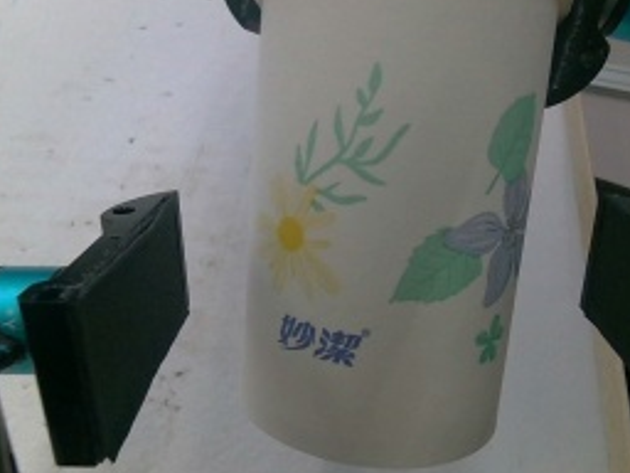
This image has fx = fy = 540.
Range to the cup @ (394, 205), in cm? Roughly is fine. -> 9 cm
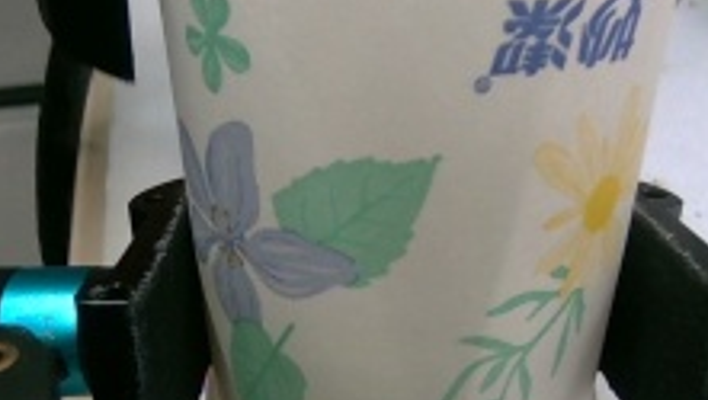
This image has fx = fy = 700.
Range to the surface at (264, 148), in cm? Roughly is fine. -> 7 cm
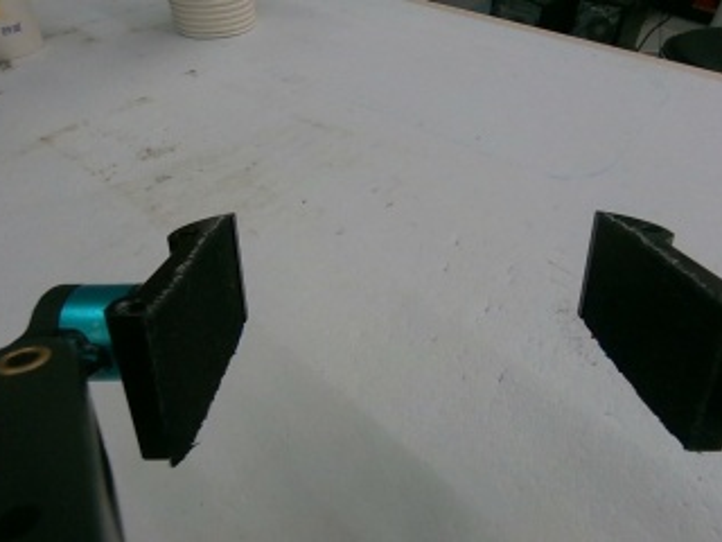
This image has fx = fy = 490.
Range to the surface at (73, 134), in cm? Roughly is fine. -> 31 cm
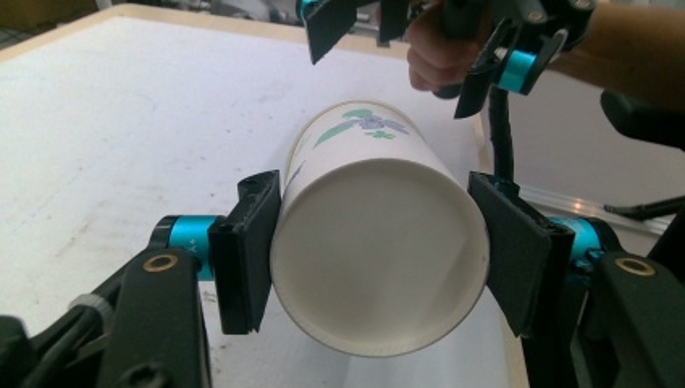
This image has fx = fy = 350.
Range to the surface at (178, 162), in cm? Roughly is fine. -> 28 cm
